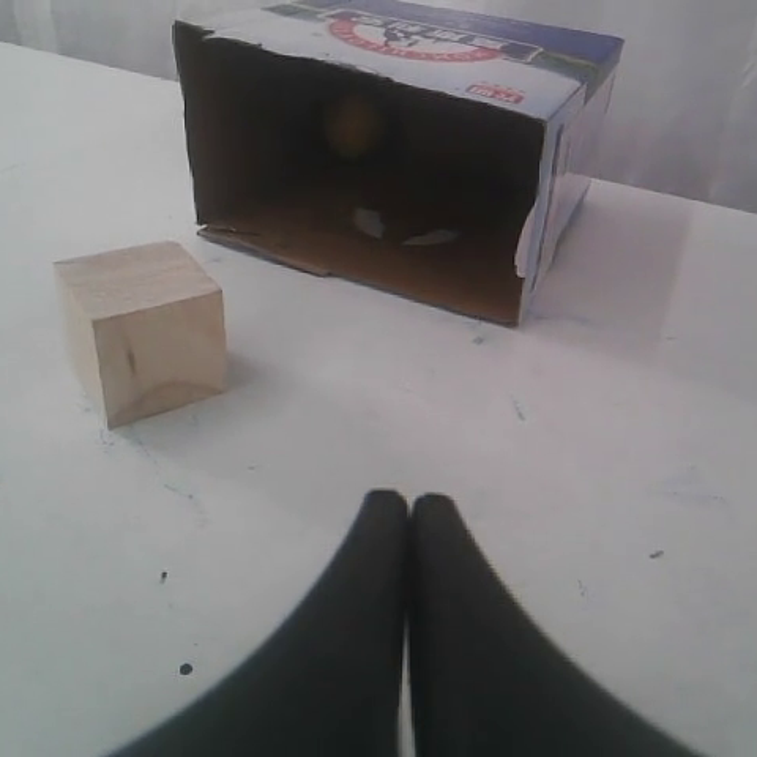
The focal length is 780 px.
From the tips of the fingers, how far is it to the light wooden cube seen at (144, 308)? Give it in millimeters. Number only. 267
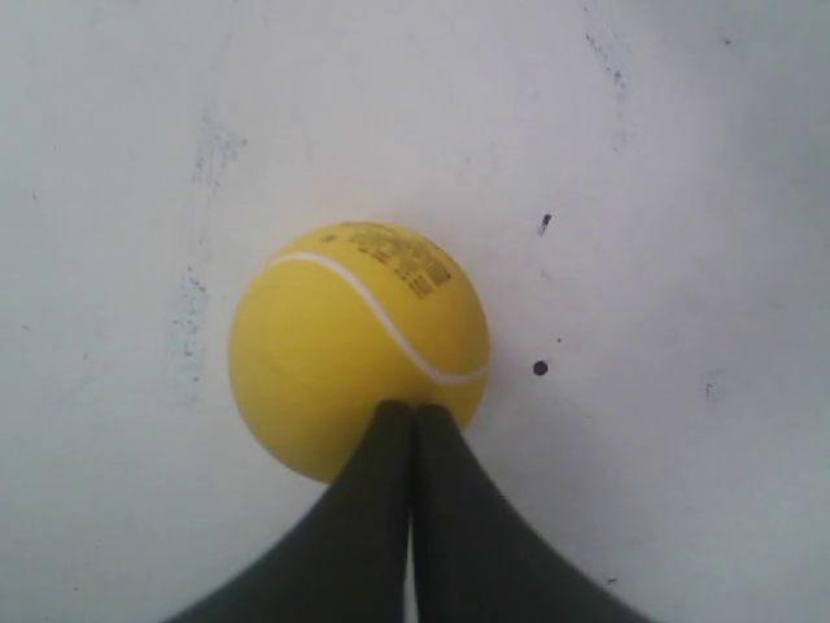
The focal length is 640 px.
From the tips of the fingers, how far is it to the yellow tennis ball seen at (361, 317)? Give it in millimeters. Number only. 27
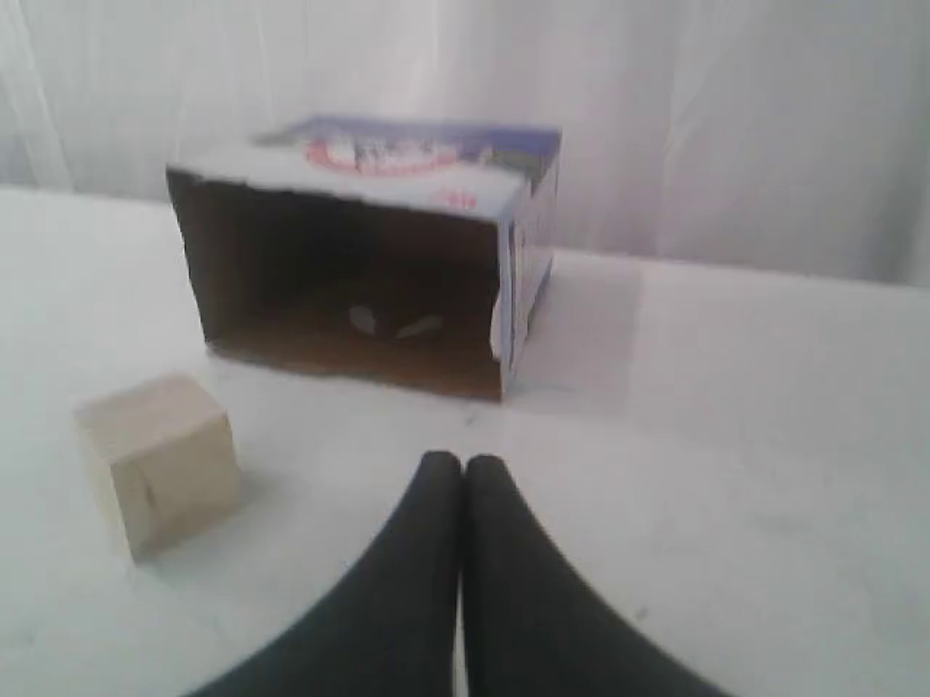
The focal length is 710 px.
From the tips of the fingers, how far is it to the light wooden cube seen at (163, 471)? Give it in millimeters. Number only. 296
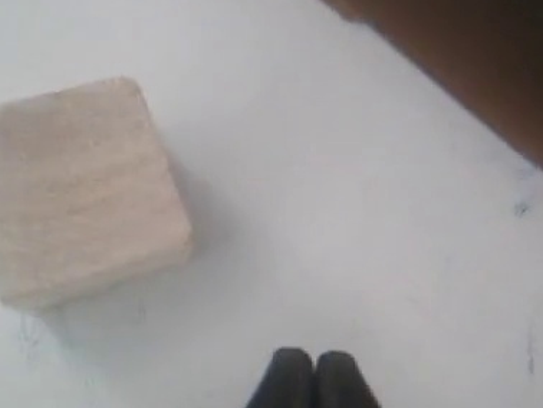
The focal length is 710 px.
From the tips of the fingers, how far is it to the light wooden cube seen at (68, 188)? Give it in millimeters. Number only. 128
